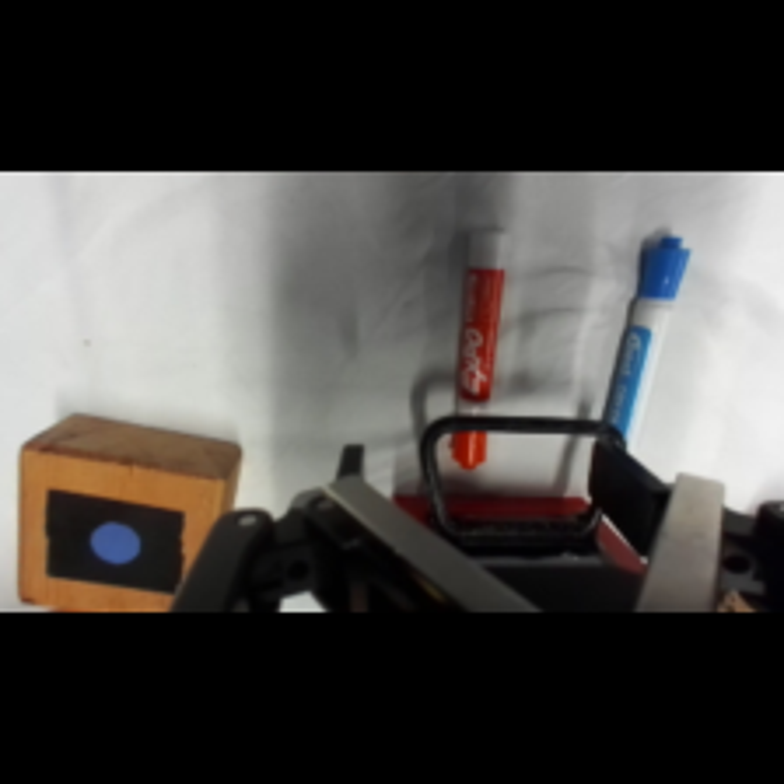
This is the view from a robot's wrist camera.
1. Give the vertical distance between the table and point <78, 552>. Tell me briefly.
Its height is 3.6 centimetres.
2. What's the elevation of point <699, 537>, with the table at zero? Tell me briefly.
Its height is 15.3 centimetres.
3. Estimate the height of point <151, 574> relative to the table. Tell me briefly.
Its height is 3.6 centimetres.
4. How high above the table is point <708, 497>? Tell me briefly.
Its height is 13.8 centimetres.
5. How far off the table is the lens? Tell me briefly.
It's 22.2 centimetres up.
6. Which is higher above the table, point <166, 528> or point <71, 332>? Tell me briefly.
Point <166, 528> is higher.
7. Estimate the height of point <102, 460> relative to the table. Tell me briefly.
It's 3.5 centimetres up.
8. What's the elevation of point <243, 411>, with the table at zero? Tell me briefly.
It's 0.0 centimetres up.
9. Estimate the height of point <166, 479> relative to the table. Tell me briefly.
It's 3.6 centimetres up.
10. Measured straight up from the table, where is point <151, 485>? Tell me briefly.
It's 3.6 centimetres up.
